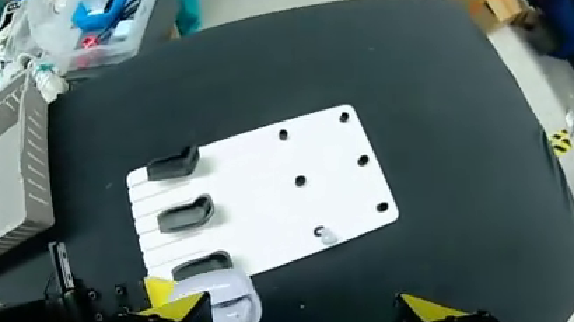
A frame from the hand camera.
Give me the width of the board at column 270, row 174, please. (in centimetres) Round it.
16 centimetres.
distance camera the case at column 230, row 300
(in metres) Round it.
0.15 metres.
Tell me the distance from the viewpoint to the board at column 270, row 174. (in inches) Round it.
13 inches.
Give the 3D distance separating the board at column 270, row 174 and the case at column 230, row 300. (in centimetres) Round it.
20 centimetres.
